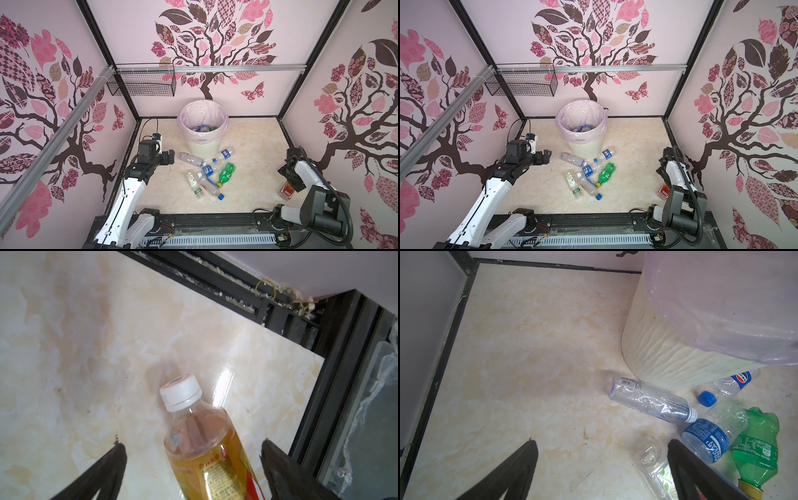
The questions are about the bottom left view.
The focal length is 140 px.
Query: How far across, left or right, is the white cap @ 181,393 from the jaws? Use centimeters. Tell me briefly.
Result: Something like 0.7 cm to the left.
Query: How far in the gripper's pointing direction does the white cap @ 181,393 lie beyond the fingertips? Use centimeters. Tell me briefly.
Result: 2.0 cm or so.
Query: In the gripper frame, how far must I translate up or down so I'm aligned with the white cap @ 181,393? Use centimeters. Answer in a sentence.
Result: That's 2.9 cm up, gripper frame.
